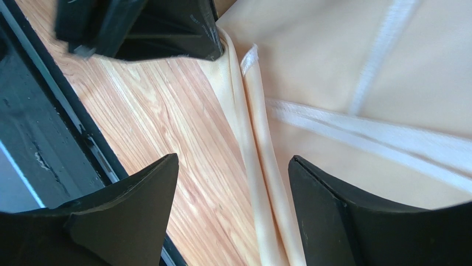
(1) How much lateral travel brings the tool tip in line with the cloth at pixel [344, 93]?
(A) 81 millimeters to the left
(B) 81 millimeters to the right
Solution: B
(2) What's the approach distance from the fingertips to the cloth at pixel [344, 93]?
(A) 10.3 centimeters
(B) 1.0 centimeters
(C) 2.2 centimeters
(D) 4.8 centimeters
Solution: D
